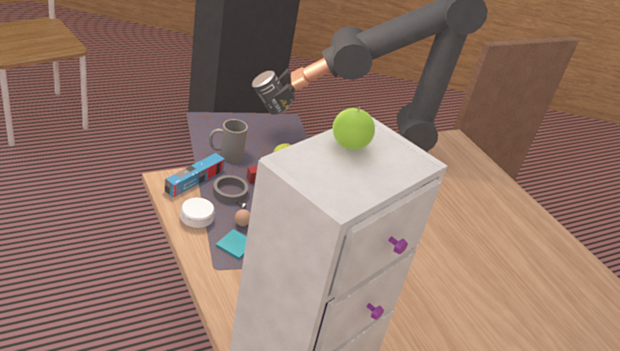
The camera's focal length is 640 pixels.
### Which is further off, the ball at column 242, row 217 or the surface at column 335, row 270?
the ball at column 242, row 217

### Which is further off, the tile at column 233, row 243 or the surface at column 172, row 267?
the surface at column 172, row 267

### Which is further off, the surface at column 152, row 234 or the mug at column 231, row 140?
the surface at column 152, row 234

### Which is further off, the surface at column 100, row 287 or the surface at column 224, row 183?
the surface at column 100, row 287

